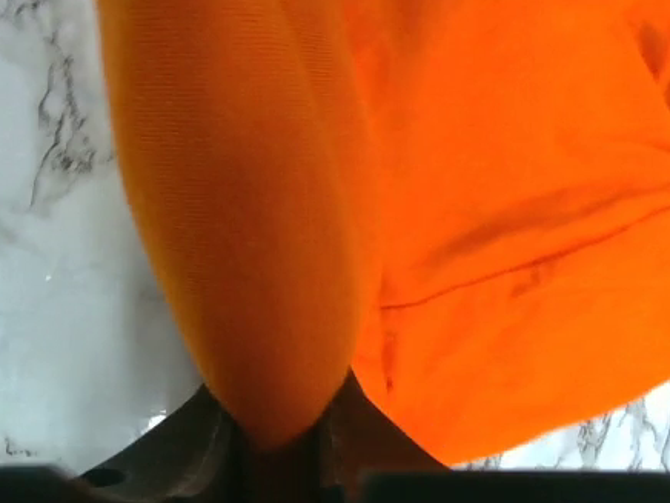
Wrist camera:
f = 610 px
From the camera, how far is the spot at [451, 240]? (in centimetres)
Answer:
17.8 centimetres
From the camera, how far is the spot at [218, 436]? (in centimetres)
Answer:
8.9 centimetres
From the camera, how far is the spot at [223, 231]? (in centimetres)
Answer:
9.5 centimetres
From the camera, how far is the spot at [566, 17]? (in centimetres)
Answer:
18.0 centimetres
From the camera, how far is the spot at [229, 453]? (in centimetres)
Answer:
8.5 centimetres
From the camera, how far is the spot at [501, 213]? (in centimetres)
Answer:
18.4 centimetres
